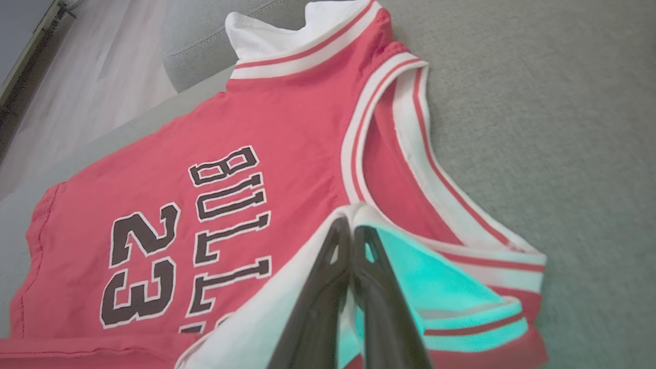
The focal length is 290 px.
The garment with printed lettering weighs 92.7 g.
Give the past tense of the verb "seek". Sought
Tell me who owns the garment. Can't tell from the photo.
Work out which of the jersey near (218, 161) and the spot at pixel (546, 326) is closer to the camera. the spot at pixel (546, 326)
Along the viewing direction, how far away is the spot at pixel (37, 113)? 1796 mm
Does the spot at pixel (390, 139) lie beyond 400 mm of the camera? no
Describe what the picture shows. A red, white and black Bulls jersey with the number 23 lies on a grey upholstered surface, with dark gripper fingers at the bottom of the view.
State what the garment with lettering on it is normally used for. It is worn on the upper body, typically for playing basketball or supporting a team.
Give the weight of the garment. 92.7 g
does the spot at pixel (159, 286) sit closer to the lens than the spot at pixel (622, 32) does no
